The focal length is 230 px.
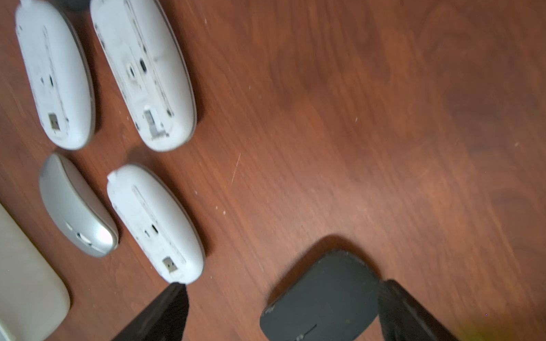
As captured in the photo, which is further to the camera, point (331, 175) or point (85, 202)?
point (85, 202)

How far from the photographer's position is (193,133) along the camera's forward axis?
175mm

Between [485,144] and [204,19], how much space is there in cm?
19.7

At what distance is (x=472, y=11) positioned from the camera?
0.381 ft

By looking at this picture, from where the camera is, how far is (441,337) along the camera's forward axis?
0.068 m

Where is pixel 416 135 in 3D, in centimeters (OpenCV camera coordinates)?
(9.0, -2.1, 13.9)

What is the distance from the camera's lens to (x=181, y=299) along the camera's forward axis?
0.089 meters

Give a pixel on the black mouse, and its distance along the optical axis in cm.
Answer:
(322,307), 18.5 cm

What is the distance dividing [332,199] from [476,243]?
0.095 metres

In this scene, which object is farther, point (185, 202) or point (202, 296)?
point (202, 296)

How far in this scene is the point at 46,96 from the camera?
20.1cm

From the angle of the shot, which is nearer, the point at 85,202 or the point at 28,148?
the point at 85,202

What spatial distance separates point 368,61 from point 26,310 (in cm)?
44.2

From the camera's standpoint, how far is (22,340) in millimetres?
280

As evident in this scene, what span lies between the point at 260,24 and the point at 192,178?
0.127 metres

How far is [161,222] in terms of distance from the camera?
0.199 m

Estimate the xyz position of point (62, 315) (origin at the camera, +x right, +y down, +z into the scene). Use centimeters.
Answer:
(-27.4, 17.7, 31.9)

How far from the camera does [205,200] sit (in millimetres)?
208
